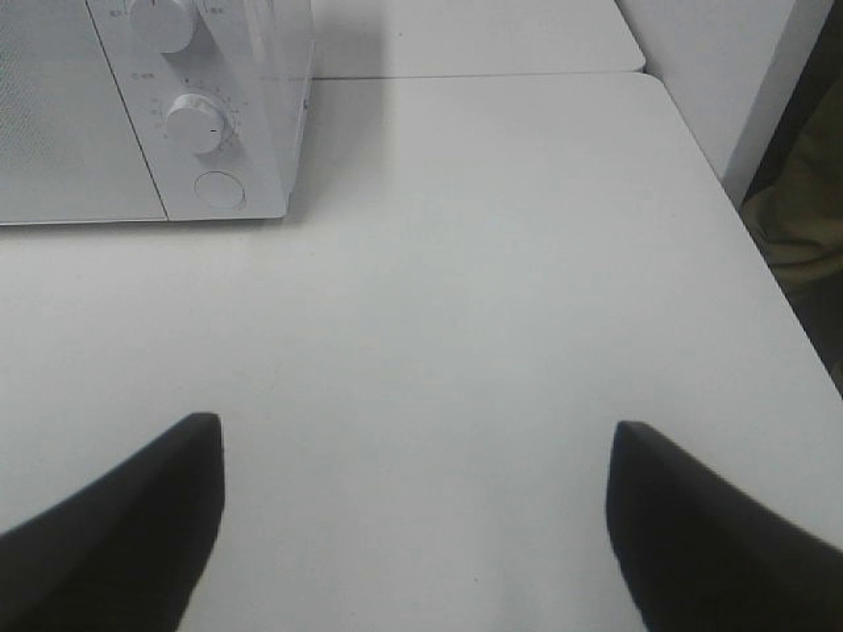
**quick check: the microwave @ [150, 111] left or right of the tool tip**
Left.

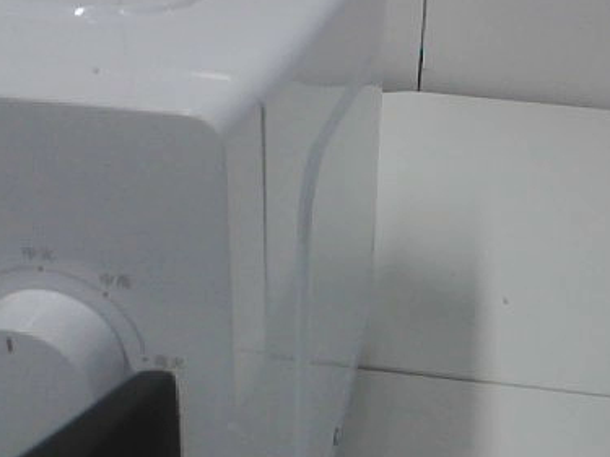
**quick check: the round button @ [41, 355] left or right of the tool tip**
Left.

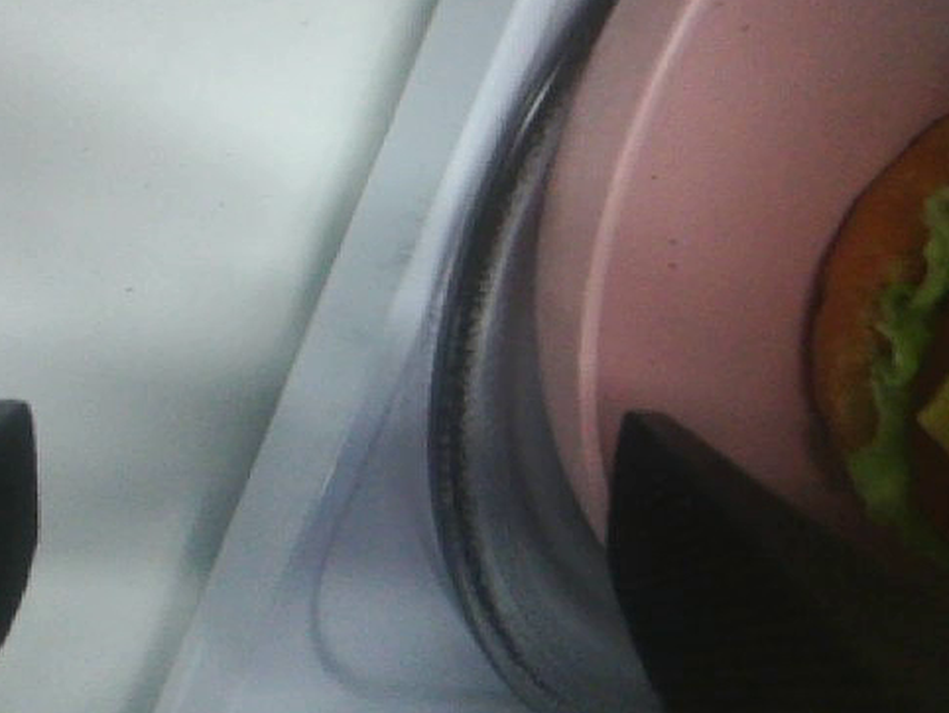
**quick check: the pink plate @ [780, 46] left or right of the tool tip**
Right.

